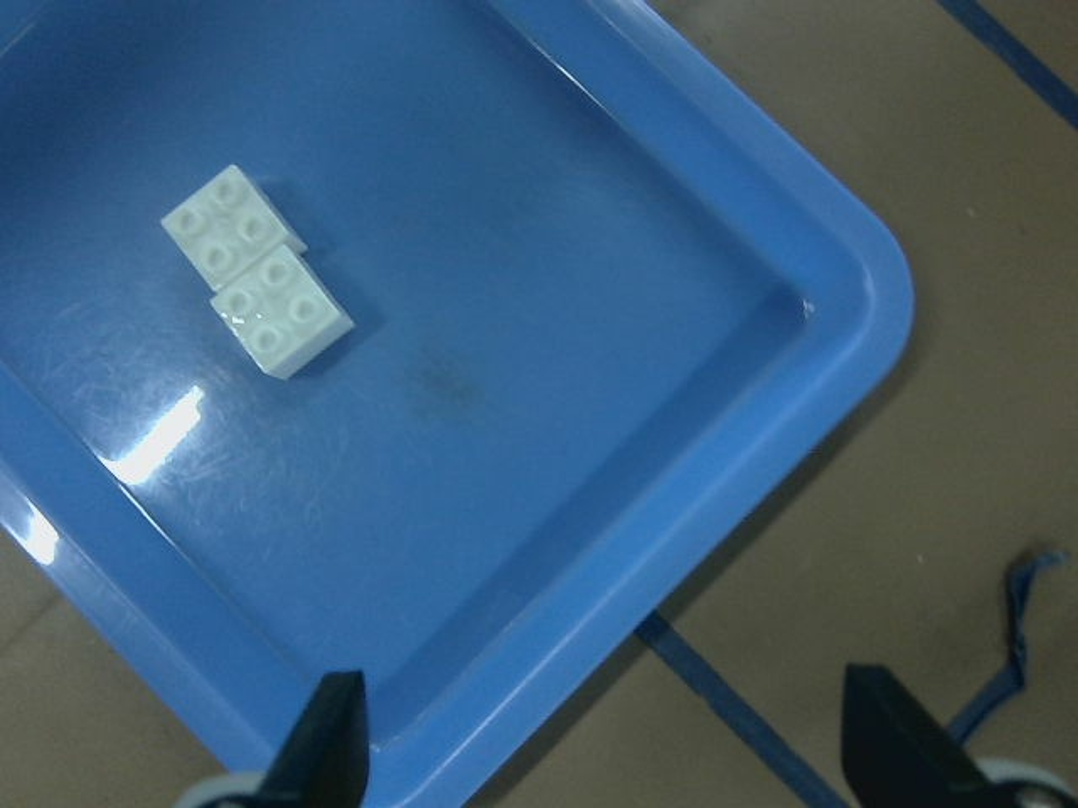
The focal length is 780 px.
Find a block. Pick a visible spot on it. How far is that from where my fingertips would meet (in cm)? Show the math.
Where the fingertips would meet: at (600, 685), depth: about 16.0 cm
Block: at (282, 315), depth: about 26.2 cm
Ahead = object depth - fingertip depth = 26.2 - 16.0 = 10.2 cm
Right of the fingertips: about -9.9 cm
Down from the fingertips: about -8.7 cm
Total distance = sqrt(ahead^2 + right^2 + down^2) = sqrt(10.2^2 + (-9.9)^2 + (-8.7)^2) = 16.7 cm
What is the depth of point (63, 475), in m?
0.268
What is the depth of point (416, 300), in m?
0.281
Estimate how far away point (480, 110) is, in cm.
28.6
